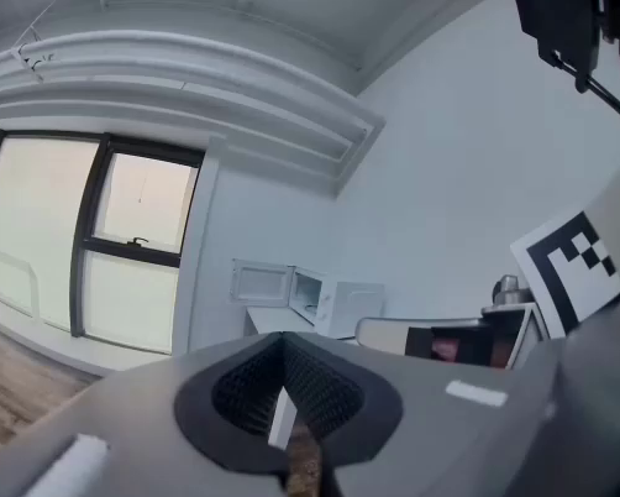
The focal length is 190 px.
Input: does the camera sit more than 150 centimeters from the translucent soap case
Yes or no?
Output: No translucent soap case in view, so I can't say.
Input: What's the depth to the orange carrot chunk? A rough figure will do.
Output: I don't see any orange carrot chunk in this image.
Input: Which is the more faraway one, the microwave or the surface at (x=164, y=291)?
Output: the surface at (x=164, y=291)
